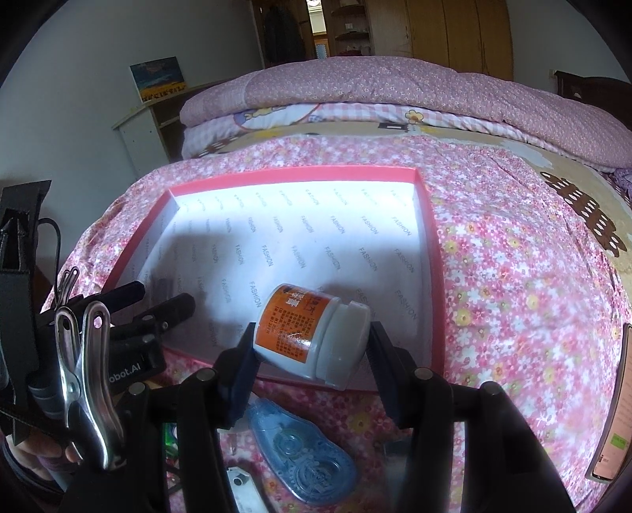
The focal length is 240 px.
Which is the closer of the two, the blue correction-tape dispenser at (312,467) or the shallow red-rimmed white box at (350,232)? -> Looks like the blue correction-tape dispenser.
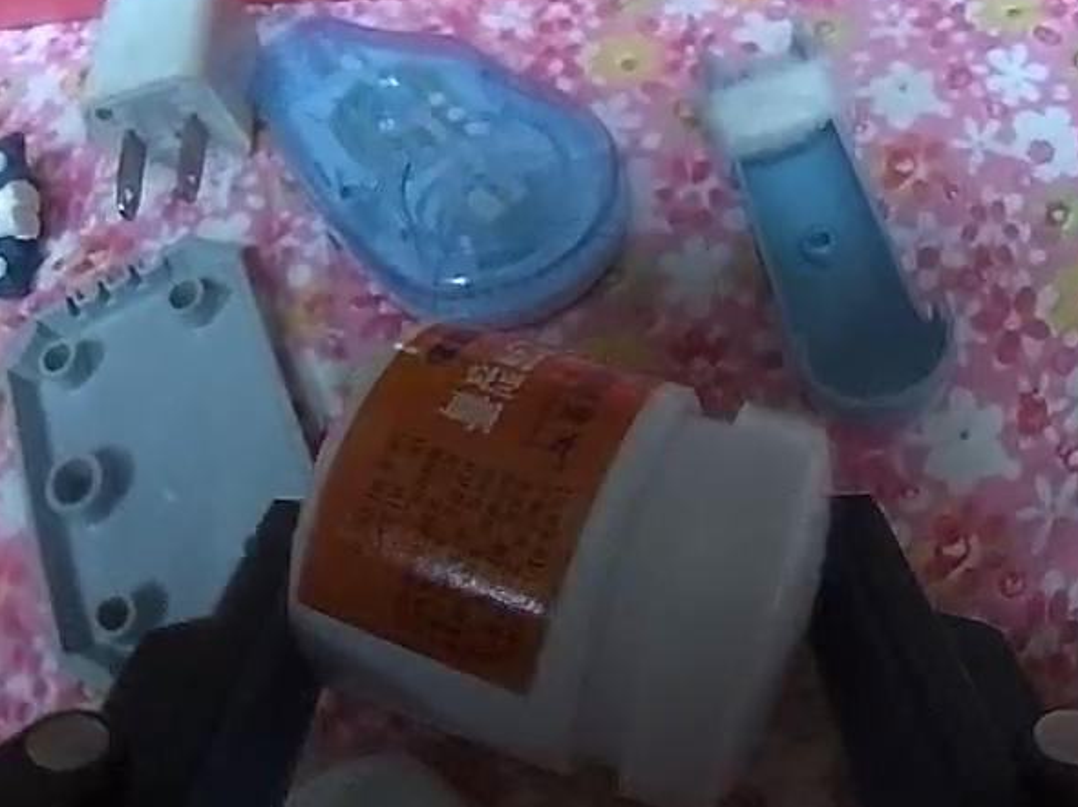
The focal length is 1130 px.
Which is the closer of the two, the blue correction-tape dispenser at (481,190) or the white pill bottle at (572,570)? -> Looks like the white pill bottle.
